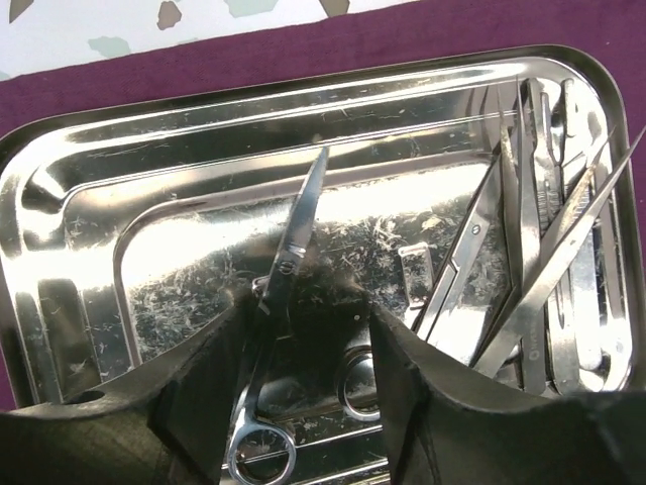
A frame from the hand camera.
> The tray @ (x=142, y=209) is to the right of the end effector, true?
No
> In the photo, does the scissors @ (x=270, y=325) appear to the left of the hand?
Yes
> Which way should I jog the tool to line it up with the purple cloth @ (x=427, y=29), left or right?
Right
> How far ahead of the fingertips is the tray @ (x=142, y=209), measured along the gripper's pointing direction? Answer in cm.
About 2.8 cm
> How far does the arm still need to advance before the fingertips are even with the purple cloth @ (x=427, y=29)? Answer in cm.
About 8.9 cm
